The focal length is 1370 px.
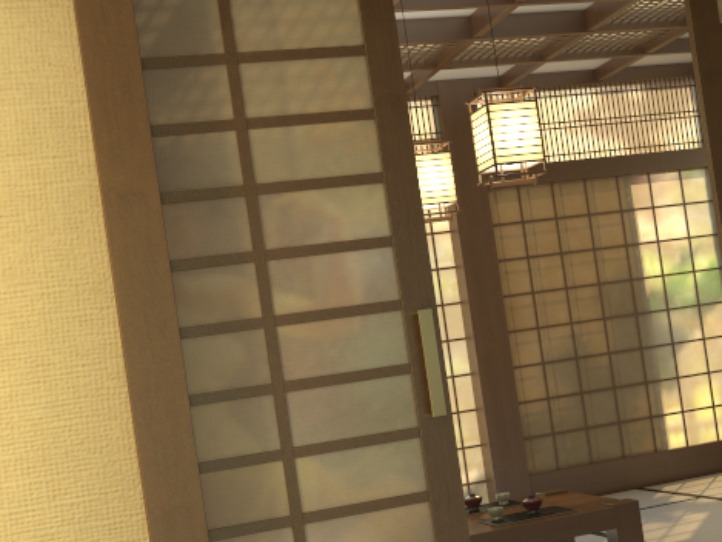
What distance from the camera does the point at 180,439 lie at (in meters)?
3.49

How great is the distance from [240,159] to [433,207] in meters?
3.07

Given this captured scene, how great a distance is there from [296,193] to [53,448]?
36.8 inches

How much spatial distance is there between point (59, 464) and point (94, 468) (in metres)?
0.08

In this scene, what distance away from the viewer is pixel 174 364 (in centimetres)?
350

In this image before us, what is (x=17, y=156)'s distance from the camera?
3519mm

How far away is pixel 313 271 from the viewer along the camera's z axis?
3795 millimetres

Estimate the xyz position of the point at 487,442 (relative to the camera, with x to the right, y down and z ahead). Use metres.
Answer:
(0.86, 1.17, 9.25)

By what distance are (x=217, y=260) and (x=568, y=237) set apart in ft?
20.2

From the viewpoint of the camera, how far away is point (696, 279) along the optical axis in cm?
980

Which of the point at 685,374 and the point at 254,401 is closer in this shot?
the point at 254,401

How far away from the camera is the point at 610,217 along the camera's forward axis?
968 centimetres

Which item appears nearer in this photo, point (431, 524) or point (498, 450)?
point (431, 524)

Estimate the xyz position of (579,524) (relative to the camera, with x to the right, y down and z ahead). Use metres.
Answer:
(0.99, 1.15, 6.08)

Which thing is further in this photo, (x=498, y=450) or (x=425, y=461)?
(x=498, y=450)

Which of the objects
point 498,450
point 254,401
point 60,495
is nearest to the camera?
point 60,495

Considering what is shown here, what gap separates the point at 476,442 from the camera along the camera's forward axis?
941cm

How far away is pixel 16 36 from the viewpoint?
11.6 feet

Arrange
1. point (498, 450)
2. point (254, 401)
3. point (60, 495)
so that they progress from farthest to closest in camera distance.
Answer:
1. point (498, 450)
2. point (254, 401)
3. point (60, 495)

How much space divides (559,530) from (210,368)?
283 cm

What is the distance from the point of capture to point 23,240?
350cm

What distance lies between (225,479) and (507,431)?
5752 mm

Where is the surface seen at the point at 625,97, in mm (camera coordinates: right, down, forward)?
(1914, -1257, 9798)
